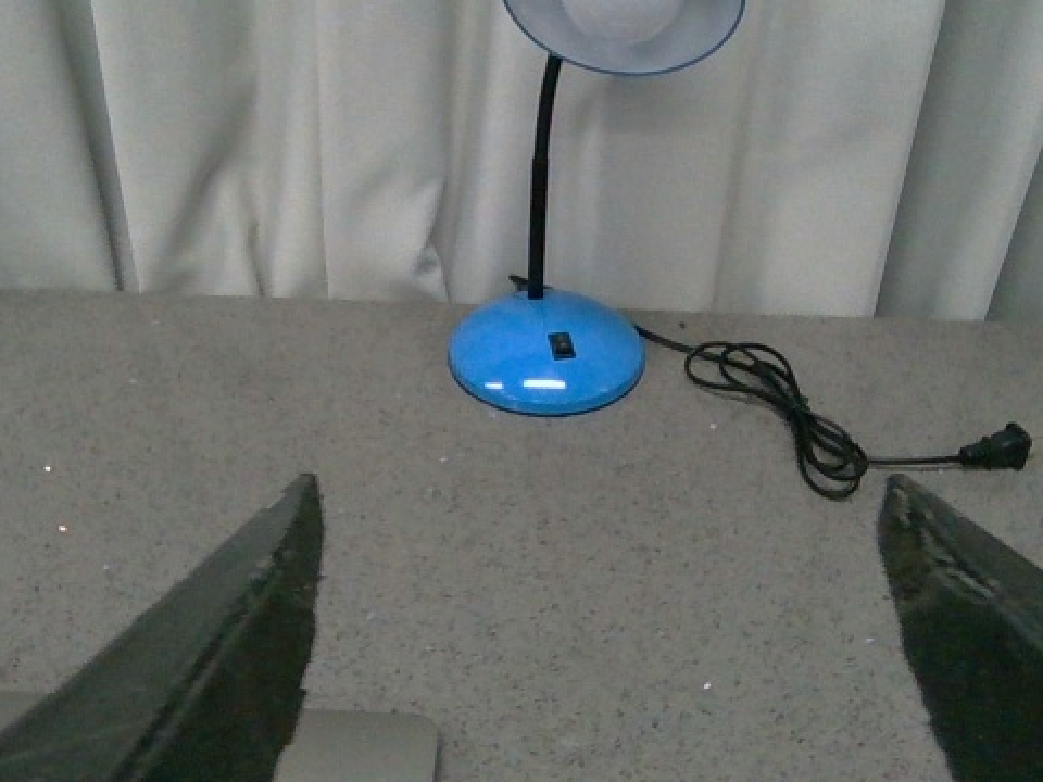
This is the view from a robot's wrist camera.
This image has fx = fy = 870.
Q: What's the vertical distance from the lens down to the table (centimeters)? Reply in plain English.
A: The lens's height over the table is 35.1 cm.
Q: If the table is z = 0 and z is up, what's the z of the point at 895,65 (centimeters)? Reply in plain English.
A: The point at 895,65 is 19.6 cm above the table.
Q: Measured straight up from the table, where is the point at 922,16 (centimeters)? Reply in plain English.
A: Relative to the table, the height of the point at 922,16 is 23.0 cm.
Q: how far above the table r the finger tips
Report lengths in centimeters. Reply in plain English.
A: The fingertips are 28.1 cm off the table.
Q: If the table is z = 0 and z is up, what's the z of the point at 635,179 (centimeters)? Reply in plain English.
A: Measured up from the table, the point at 635,179 is at 10.9 cm.
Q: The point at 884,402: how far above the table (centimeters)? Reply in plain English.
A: The point at 884,402 is 0.0 cm above the table.
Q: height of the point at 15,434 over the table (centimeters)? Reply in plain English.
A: Relative to the table, the height of the point at 15,434 is 0.0 cm.
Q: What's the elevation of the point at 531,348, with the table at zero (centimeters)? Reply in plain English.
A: The point at 531,348 is 2.8 cm above the table.
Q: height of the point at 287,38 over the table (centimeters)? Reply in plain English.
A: Measured up from the table, the point at 287,38 is at 20.0 cm.
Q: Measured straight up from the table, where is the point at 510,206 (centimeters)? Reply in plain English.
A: Relative to the table, the height of the point at 510,206 is 8.3 cm.
